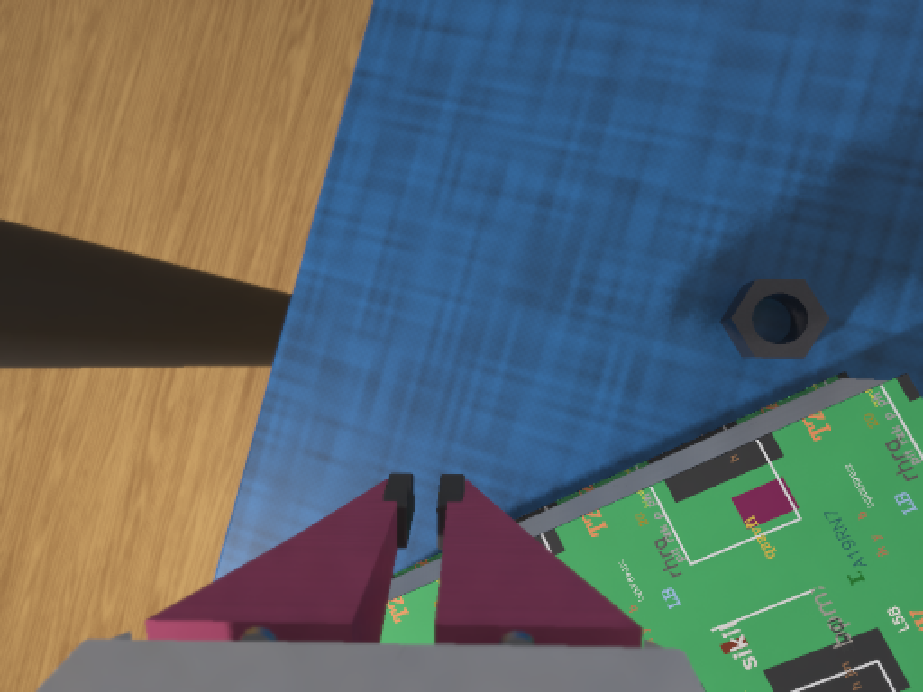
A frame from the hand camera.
The lateral move that lines the hand up with the nut is twelve centimetres right.
The lateral move that lines the hand up with the book is nine centimetres right.
The lateral move that lines the hand up with the spot at (321, 350) is five centimetres left.
The lateral move that lines the hand up with the spot at (889, 146) is fifteen centimetres right.
